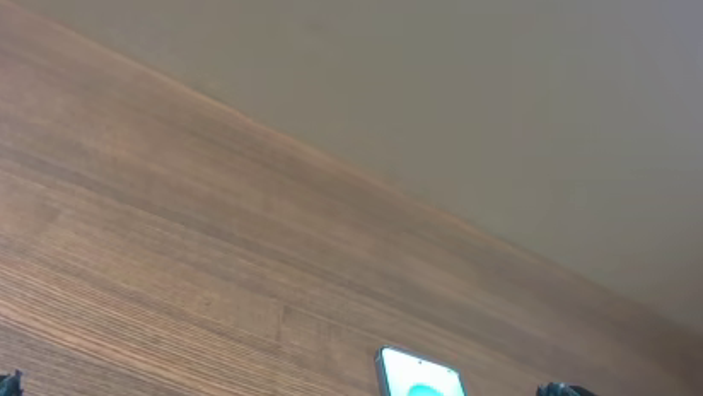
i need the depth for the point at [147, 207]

15.4 in.

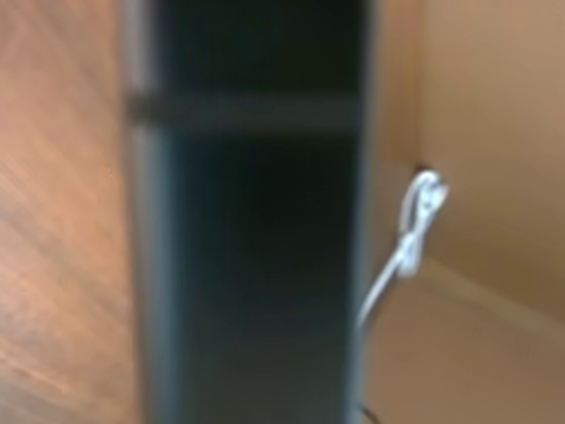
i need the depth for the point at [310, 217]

1.7 in.

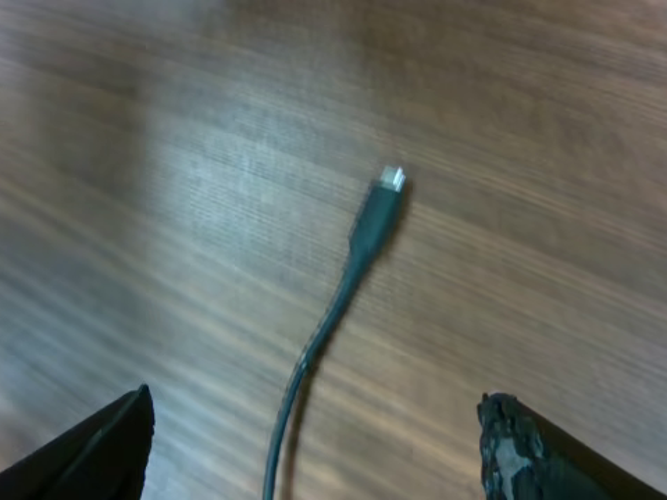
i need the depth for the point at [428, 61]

6.4 in.

